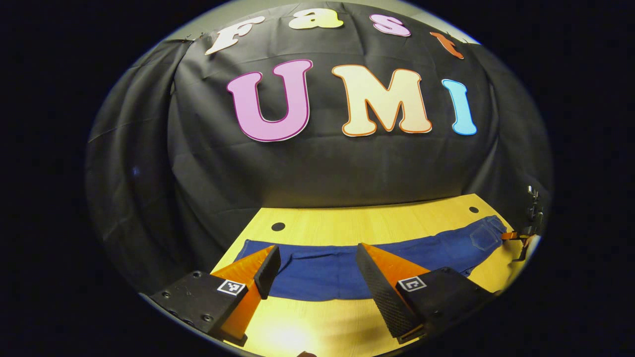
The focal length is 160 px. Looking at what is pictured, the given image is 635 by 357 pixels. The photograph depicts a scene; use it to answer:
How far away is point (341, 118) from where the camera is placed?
446 millimetres

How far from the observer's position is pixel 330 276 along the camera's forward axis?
333 mm

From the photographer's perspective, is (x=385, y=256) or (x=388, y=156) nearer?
(x=385, y=256)

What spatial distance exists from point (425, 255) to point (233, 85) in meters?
0.871

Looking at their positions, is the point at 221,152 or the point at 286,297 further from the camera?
the point at 221,152

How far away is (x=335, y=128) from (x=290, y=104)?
0.164 meters

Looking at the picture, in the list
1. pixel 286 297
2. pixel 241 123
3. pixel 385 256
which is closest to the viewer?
pixel 385 256

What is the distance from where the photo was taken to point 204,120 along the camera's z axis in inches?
19.01

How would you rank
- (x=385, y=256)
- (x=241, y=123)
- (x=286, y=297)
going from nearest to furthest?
1. (x=385, y=256)
2. (x=286, y=297)
3. (x=241, y=123)

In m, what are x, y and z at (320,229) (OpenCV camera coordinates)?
(0.011, 0.189, 0.528)

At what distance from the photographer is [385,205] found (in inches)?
23.97

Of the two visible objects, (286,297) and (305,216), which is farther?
(305,216)

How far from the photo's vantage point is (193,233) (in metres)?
0.626

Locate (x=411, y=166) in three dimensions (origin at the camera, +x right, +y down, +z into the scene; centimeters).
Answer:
(34.0, -6.0, 50.2)

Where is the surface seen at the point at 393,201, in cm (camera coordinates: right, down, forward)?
(30.9, 9.1, 58.6)

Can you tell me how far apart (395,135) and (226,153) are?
62.9 cm

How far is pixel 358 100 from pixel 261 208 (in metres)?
0.634

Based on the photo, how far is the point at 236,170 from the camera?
1.938 ft

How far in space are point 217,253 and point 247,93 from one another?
38.43 inches

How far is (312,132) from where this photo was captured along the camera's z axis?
1.581 ft

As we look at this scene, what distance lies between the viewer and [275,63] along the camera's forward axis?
36.8 cm

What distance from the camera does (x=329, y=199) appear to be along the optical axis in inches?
24.14

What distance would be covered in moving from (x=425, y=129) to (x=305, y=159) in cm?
44.1
